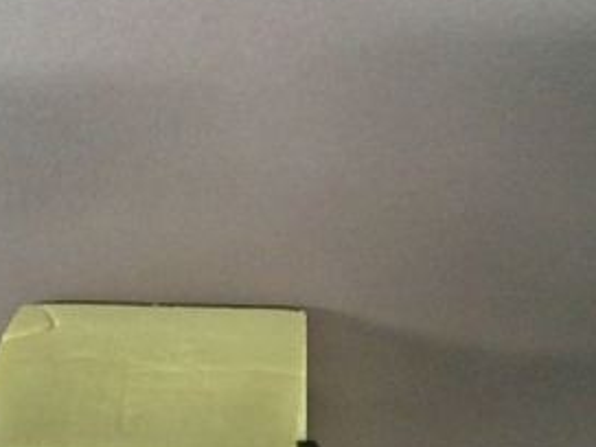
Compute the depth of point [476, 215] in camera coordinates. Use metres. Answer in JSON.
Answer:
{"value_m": 0.186}
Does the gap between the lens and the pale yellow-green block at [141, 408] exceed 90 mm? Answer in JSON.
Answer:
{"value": true}
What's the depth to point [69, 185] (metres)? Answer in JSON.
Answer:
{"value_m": 0.183}
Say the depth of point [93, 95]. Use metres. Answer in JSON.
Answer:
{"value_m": 0.177}
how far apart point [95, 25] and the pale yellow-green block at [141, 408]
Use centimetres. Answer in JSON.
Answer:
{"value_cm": 7.9}
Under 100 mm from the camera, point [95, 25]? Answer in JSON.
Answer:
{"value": false}
